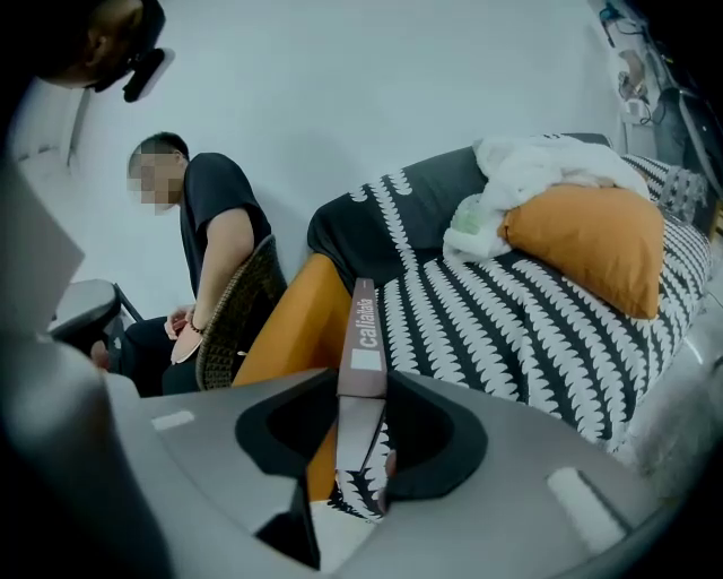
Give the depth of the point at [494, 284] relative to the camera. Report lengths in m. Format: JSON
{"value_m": 0.323}

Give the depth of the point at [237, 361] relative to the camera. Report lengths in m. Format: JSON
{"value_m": 0.303}

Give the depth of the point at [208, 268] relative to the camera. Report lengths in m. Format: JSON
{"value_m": 0.274}

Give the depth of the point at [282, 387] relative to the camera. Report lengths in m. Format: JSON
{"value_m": 0.073}

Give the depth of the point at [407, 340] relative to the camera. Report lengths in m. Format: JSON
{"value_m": 0.324}

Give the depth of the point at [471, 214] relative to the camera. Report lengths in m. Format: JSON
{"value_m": 0.373}

